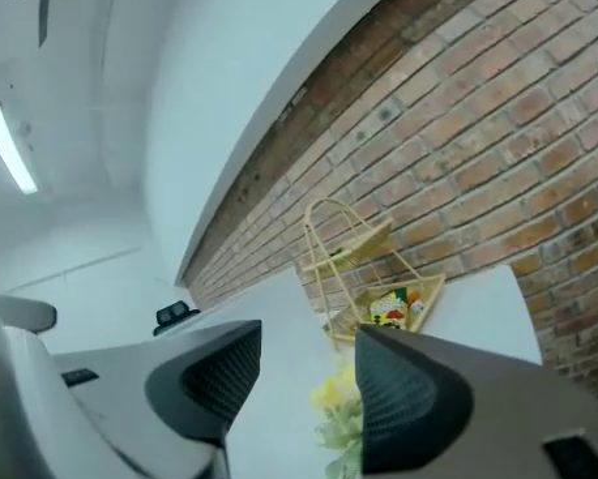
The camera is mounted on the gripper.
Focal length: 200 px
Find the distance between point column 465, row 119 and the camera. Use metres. 0.288m
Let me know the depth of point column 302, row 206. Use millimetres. 672mm
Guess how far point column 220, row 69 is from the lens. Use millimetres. 528mm
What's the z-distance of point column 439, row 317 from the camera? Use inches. 13.4in
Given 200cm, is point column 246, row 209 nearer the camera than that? yes
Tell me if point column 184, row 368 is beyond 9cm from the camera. no
